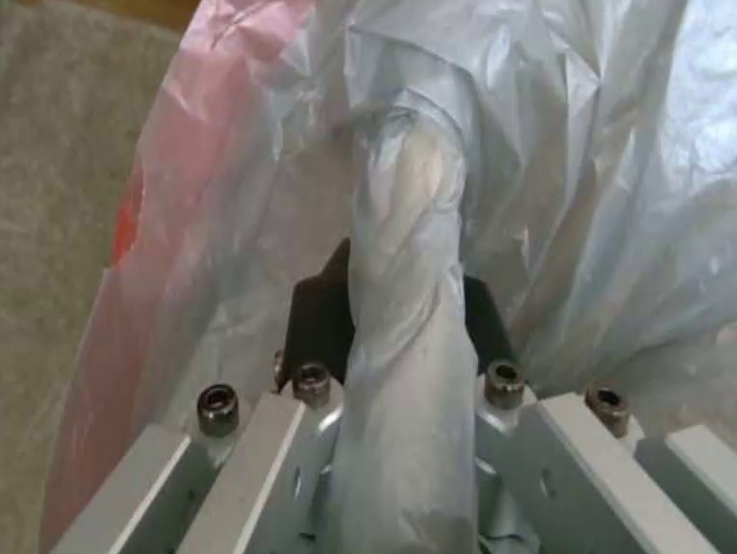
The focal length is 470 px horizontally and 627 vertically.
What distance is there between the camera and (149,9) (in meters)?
0.355

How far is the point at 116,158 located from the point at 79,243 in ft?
0.187

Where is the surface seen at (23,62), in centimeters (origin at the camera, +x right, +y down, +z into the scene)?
(-27.3, -12.7, 35.1)

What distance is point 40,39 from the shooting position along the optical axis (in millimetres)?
357

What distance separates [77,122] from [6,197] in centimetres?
6.5

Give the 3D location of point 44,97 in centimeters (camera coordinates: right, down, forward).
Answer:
(-25.4, -10.5, 35.0)

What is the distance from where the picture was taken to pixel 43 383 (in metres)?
0.311

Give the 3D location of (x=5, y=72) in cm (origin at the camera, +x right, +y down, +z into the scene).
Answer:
(-28.5, -12.0, 34.7)

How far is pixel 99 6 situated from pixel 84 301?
0.177 m

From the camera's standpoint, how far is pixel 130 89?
365 mm

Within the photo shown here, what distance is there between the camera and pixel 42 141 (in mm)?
344

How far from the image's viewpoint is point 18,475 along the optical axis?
11.67 inches

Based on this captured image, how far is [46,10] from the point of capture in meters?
0.362

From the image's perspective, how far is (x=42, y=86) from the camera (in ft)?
1.153

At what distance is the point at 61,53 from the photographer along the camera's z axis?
1.175ft
